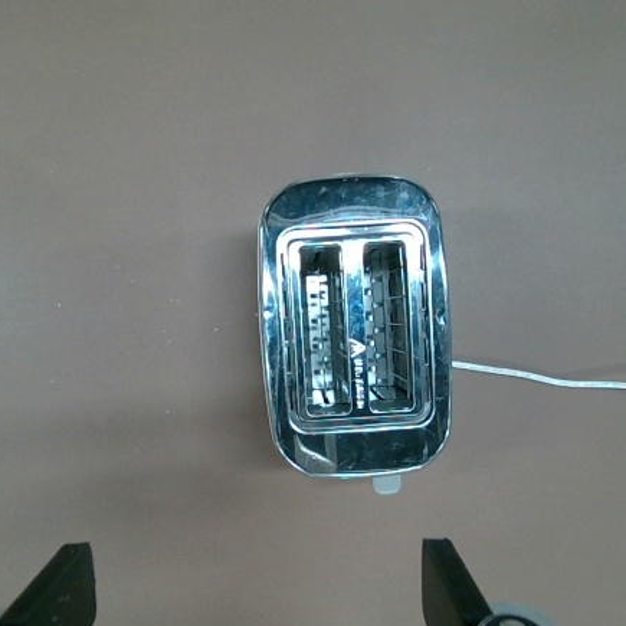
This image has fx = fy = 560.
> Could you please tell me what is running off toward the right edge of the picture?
A light-coloured power cord
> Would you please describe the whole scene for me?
A shiny two-slot toaster is seen from above on a plain grey-brown surface, with its cord running off to the right. Both of its slots are empty. Two dark gripper fingers are visible along the bottom edge of the picture.
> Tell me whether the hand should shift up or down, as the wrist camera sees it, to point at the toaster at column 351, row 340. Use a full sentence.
To line up on the toaster at column 351, row 340, the camera view shows the gripper should go up.
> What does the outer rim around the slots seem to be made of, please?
It seems to be made of shiny, polished metal.
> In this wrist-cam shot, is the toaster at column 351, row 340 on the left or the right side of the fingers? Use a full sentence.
Horizontally, the toaster at column 351, row 340 is offset from the gripper to the right.
